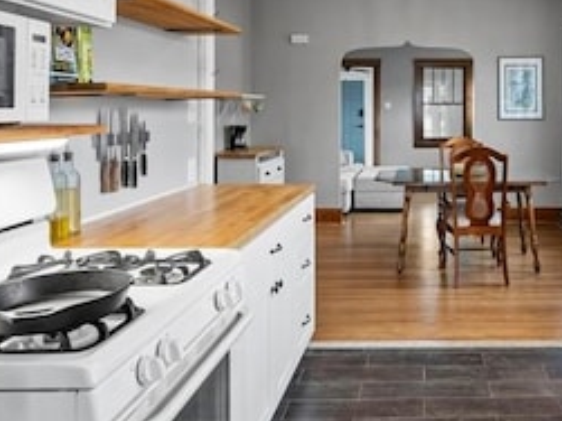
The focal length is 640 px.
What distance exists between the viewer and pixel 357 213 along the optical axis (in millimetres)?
8045

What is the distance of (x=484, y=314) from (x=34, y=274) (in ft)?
9.49

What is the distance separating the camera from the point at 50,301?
148cm

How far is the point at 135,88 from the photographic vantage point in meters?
2.21

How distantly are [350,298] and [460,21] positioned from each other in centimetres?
399

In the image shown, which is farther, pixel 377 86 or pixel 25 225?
pixel 377 86

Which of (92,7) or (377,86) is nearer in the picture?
(92,7)

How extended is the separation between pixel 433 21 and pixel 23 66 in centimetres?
605

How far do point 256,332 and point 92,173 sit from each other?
872mm

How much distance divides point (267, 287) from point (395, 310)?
70.9 inches

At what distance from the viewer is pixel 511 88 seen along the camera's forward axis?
22.6 feet

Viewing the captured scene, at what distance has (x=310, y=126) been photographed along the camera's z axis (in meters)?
7.36

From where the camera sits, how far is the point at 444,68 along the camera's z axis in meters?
9.36

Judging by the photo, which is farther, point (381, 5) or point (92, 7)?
point (381, 5)

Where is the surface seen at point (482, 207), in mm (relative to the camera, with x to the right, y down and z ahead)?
(1527, -16, 4680)

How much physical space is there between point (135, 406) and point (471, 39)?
649 cm

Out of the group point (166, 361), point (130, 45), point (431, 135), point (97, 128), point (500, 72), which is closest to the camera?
point (166, 361)

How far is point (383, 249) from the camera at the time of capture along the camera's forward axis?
19.1ft

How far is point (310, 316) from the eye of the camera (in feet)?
11.1

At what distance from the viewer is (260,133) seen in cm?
746

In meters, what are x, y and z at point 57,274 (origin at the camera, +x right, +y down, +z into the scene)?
(-0.43, 0.12, 1.49)

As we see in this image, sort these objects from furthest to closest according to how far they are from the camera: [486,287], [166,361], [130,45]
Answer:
1. [486,287]
2. [130,45]
3. [166,361]

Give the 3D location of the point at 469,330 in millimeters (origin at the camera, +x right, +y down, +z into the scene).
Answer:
(1068, 673, 3579)
